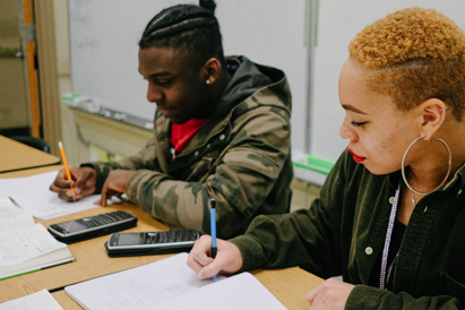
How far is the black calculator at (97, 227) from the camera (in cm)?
133.2
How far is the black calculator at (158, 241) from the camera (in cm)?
123.0
